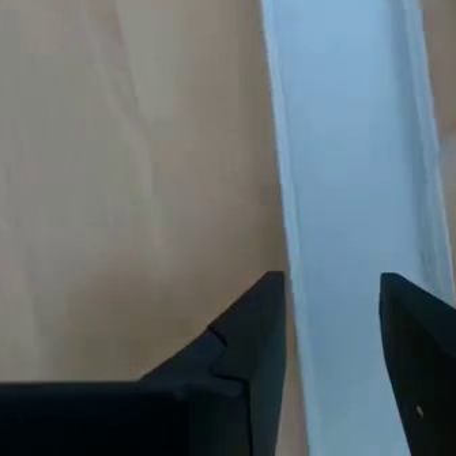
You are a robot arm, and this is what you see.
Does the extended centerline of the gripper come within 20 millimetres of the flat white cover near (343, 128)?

no

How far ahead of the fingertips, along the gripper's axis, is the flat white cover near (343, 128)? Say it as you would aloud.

fifty-six millimetres

